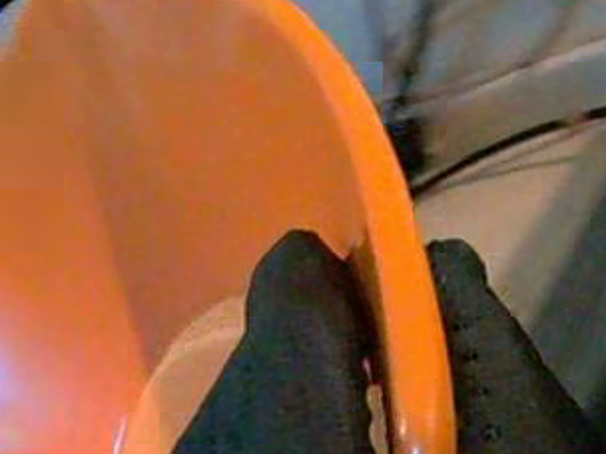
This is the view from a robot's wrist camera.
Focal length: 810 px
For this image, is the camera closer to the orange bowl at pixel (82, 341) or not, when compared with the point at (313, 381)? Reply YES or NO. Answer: NO.
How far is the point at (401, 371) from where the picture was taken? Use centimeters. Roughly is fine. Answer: 7 cm.
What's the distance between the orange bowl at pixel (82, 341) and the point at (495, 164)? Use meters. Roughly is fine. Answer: 0.30 m.
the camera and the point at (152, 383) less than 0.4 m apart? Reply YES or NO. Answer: YES.
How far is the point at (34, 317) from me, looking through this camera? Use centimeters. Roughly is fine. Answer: 22 cm.
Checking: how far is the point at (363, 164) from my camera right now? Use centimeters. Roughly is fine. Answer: 8 cm.
